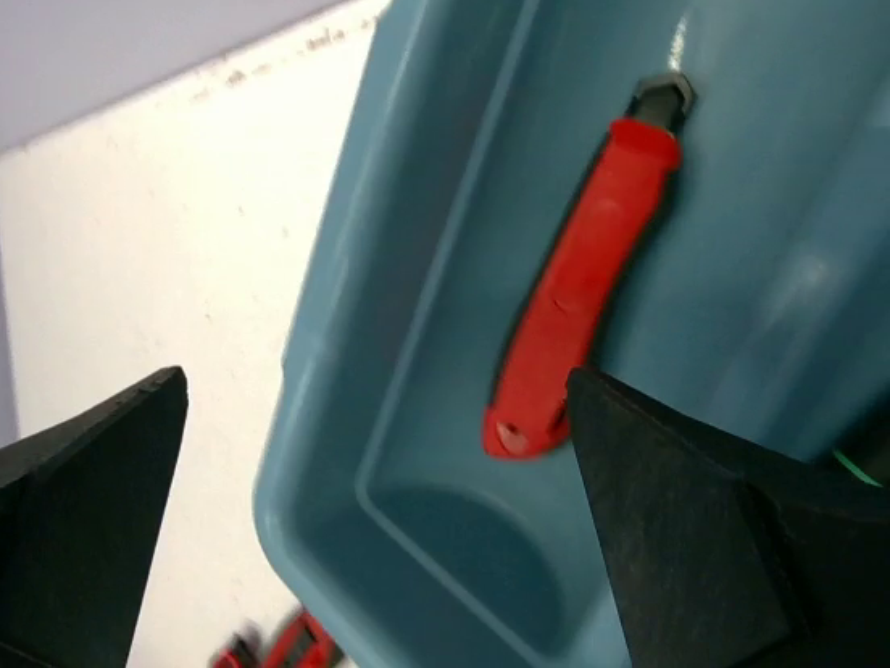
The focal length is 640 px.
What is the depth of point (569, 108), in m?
0.238
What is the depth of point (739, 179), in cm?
21.1
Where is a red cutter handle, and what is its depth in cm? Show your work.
Location: (526, 418)
Edges: (511, 457), (648, 123)
Span in pixels = √((648 - 511)² + (457 - 123)²) = 361 px
Real span ≈ 13.4 cm
Distance = focal length · real span / span in pixels = 640 · 13.4 / 361 = 23.8 cm
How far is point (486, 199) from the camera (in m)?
0.247
